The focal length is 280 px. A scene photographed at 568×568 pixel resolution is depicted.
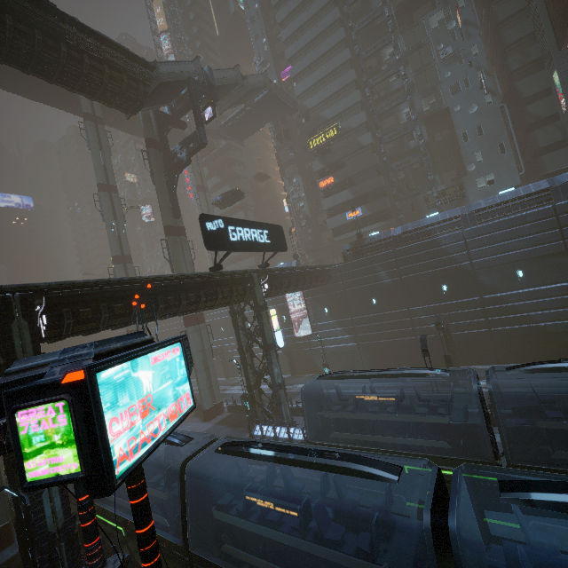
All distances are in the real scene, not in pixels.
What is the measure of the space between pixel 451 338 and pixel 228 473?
891 inches

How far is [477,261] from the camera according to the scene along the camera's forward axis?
961 inches

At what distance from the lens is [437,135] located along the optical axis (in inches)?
1574

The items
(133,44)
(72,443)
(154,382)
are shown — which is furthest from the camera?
(133,44)

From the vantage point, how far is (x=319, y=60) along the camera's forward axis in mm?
41094

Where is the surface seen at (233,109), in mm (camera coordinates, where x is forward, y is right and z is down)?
(58344, -10301, -35827)

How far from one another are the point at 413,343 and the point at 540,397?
17.1m

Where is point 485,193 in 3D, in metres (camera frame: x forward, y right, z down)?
(33.78, 24.02, -10.82)

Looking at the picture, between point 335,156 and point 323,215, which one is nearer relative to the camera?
point 335,156

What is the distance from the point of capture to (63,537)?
32.8 ft

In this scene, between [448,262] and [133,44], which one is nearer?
[448,262]

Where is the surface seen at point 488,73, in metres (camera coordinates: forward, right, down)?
(32.69, 23.55, -24.26)

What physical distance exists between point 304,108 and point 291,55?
339 inches

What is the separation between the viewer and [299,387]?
3055 centimetres

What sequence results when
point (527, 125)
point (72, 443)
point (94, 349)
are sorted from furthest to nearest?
point (527, 125) → point (94, 349) → point (72, 443)

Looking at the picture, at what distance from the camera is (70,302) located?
11.3m

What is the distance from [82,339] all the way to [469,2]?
81.2 meters

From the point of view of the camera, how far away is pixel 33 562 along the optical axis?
31.8ft

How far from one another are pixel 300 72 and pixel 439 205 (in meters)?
28.8

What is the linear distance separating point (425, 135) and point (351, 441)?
3806 centimetres

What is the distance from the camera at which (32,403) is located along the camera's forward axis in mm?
3412

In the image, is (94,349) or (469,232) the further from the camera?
(469,232)

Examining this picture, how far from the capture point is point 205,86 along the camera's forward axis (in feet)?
89.8
